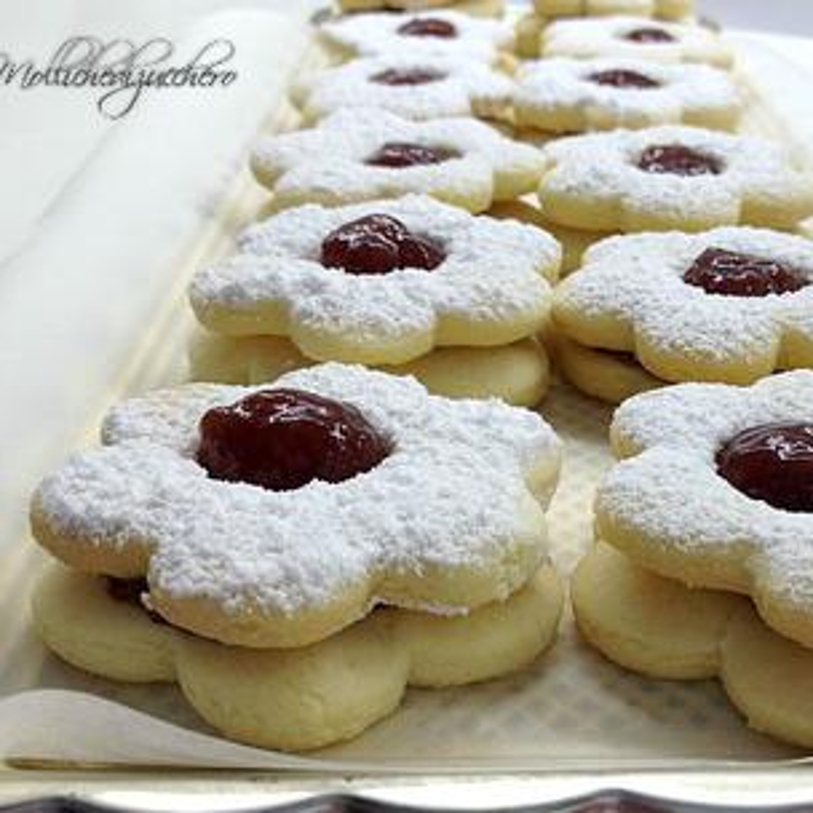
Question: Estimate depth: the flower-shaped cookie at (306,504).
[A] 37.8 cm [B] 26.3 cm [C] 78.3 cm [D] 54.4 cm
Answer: B

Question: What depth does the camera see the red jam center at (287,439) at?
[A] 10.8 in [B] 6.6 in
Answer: A

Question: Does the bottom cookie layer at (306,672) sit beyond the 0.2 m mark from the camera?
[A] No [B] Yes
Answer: B

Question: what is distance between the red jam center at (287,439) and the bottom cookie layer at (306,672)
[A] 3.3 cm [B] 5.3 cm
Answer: A

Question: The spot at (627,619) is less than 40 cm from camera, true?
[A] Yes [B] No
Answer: A

